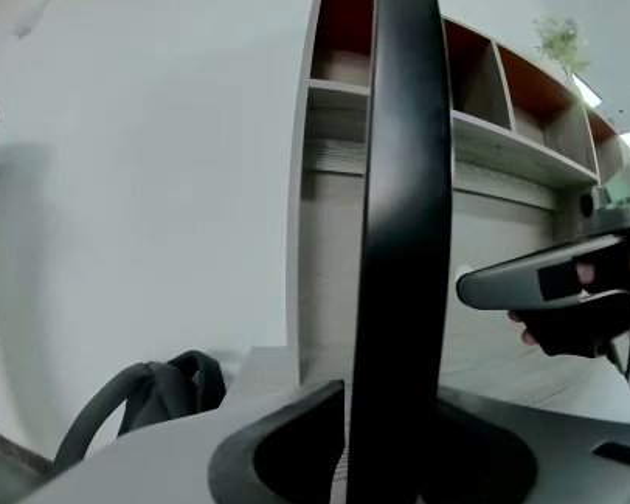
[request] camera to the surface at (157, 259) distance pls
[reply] 35.6 centimeters
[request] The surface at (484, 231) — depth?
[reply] 38.6 centimeters
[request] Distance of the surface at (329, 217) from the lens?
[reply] 37.1 centimeters
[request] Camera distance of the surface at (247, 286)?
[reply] 36.2 centimeters
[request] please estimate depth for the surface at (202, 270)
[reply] 35.9 centimeters
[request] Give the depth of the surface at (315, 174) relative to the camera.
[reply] 37.0 centimeters
